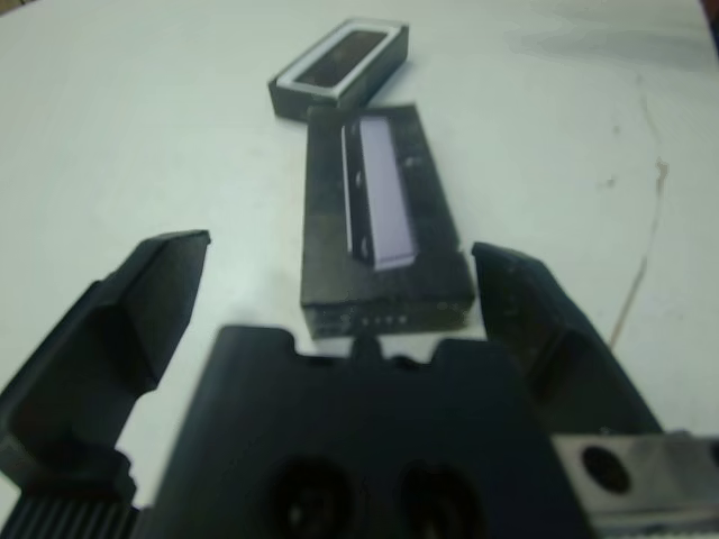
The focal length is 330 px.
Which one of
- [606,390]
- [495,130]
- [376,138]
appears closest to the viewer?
[606,390]

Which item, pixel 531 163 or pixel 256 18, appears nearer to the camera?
pixel 531 163

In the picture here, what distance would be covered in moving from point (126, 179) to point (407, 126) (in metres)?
0.15

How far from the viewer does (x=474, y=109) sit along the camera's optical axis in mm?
198

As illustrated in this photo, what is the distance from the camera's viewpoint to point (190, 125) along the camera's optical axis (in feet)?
0.69

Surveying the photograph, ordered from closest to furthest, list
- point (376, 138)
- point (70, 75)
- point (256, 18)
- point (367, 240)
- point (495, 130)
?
point (367, 240) < point (376, 138) < point (495, 130) < point (70, 75) < point (256, 18)

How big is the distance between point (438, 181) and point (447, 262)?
0.04 meters

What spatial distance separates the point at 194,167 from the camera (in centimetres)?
18.2

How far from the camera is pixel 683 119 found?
0.586 feet

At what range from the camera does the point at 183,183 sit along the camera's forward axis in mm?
174

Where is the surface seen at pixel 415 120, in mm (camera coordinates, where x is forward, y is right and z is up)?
(155, 35, 70)

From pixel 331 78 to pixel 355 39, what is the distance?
0.06 metres

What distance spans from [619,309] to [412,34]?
0.26 metres

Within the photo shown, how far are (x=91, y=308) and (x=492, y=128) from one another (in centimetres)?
20.1

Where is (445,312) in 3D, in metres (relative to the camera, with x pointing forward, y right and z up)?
(0.103, 0.033, -0.013)

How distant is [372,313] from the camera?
0.10m

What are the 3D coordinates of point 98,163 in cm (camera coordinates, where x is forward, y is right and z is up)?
(19.1, -14.0, 6.2)

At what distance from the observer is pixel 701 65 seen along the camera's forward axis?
0.21 meters

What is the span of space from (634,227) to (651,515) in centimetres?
13.8

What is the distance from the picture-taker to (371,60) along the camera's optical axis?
0.20m

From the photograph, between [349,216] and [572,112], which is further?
[572,112]

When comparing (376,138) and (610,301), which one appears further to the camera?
(376,138)

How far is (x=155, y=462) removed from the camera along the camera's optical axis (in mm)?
95
